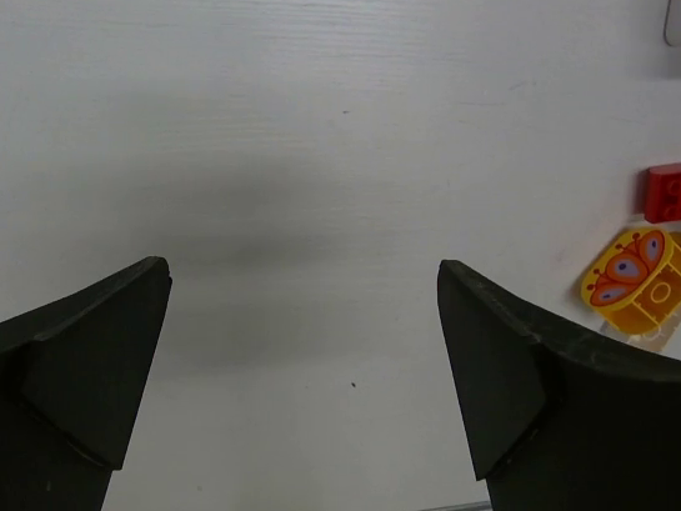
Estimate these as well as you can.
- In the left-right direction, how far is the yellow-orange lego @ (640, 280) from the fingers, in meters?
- 0.196 m to the right, roughly.
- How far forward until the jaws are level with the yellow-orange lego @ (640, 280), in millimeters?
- That'd be 72 mm.
